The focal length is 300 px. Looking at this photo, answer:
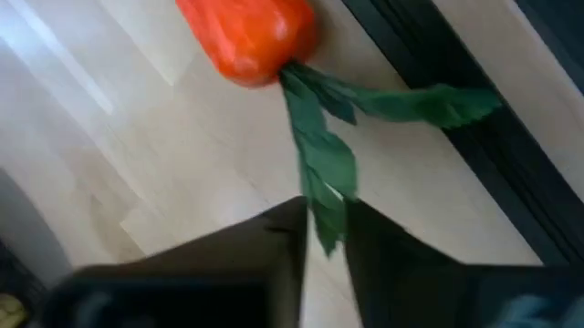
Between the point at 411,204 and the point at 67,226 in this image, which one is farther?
the point at 67,226

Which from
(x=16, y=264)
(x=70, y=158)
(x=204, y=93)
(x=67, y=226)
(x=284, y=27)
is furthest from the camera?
(x=16, y=264)

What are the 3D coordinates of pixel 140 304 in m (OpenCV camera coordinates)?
(-0.017, 0.017, 0.034)

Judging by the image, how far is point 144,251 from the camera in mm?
233

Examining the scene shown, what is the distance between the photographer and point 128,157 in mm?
197

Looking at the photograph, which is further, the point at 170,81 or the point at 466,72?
the point at 170,81

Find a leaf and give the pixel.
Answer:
(326, 241)

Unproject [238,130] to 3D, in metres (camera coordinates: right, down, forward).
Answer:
(-0.026, -0.016, 0.150)

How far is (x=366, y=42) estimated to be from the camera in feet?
0.360

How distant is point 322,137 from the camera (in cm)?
9.0

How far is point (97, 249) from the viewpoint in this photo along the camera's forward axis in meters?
0.267

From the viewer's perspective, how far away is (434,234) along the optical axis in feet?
0.414

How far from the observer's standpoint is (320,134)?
91 mm

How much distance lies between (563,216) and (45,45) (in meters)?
0.285

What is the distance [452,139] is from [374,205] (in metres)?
0.043

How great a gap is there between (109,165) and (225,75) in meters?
0.157

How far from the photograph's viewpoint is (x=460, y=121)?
9.8cm

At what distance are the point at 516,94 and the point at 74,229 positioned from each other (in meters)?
0.339
